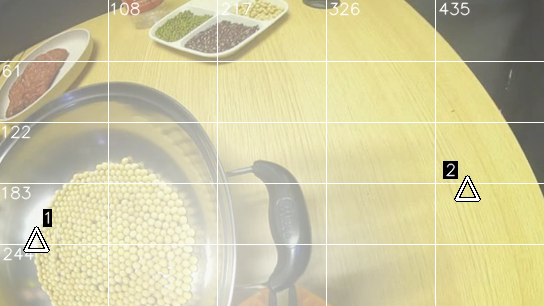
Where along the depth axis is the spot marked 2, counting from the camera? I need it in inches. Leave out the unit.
7.7
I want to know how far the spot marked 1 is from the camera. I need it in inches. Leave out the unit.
7.6
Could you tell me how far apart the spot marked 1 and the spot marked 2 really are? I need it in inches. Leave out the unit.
15.6
